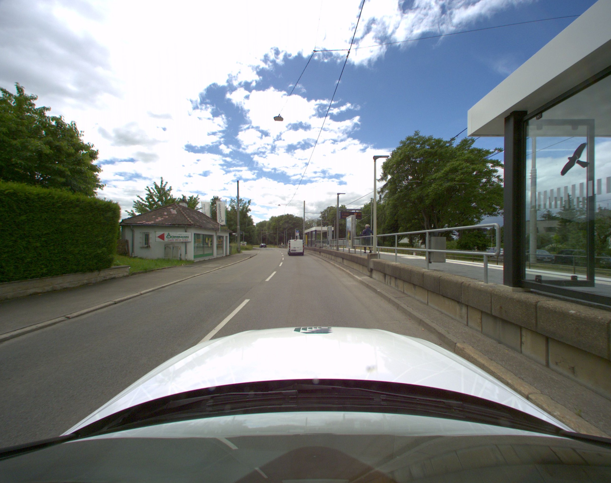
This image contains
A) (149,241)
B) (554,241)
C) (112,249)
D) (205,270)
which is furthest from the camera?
(554,241)

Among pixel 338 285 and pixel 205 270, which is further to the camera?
pixel 205 270

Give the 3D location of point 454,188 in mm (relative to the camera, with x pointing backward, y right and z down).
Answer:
(-24577, 15584, -5468)

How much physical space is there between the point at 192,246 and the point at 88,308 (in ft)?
37.0

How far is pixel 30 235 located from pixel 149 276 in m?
4.33

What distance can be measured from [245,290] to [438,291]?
217 inches

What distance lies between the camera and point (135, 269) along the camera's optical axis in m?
10.5

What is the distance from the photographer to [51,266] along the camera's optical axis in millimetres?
6736

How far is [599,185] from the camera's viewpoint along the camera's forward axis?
7.11ft

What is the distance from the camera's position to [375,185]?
29.8ft

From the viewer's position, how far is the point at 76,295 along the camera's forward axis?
6.58 m

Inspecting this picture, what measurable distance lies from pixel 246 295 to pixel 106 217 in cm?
622

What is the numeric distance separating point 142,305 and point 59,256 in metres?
3.47

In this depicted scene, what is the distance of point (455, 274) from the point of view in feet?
14.7

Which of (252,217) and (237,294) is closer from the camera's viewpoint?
(237,294)

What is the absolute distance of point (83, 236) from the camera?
7582mm

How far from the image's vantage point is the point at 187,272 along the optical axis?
1171 centimetres

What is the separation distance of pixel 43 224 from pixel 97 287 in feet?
7.97

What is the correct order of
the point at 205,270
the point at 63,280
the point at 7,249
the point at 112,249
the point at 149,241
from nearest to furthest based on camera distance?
the point at 7,249 → the point at 63,280 → the point at 112,249 → the point at 205,270 → the point at 149,241

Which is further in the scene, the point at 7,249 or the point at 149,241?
the point at 149,241

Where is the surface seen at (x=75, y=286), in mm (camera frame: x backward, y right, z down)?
(-7540, -7739, 1507)

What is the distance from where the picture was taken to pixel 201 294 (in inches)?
275

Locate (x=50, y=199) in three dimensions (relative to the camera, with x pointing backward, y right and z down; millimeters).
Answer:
(-6586, -7472, -1166)
